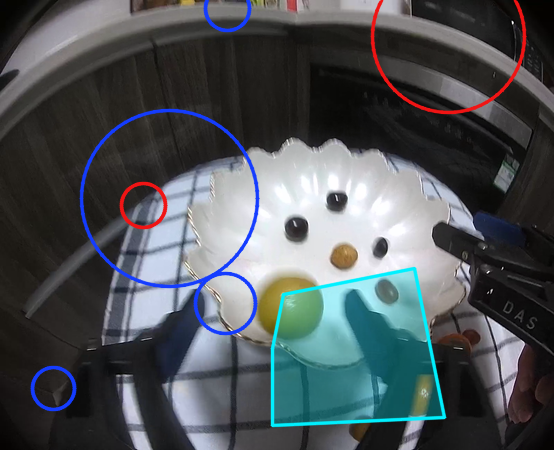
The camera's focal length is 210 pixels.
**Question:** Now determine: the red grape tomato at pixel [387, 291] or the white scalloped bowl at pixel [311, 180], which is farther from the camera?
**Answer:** Probably the white scalloped bowl.

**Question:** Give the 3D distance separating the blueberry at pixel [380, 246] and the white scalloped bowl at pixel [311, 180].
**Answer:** About 13.5 cm.

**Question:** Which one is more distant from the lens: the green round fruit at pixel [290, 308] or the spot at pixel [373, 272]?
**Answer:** The spot at pixel [373, 272] is more distant.

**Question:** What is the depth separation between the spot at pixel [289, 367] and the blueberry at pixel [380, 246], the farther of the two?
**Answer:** It's 5.6 cm farther away.

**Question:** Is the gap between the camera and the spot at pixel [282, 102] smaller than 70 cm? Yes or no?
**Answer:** yes

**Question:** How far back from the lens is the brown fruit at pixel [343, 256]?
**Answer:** Estimated at 20.4 cm.

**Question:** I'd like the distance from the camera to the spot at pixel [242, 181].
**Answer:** Close to 25.7 cm.

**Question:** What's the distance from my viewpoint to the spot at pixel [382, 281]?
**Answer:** Depth: 19.1 cm.

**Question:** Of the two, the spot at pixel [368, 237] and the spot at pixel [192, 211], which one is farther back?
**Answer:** The spot at pixel [368, 237] is further away.

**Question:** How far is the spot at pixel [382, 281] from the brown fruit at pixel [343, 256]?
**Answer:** Close to 4.8 cm.

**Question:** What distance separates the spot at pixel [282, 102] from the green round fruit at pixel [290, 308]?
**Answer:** Roughly 57.6 cm.

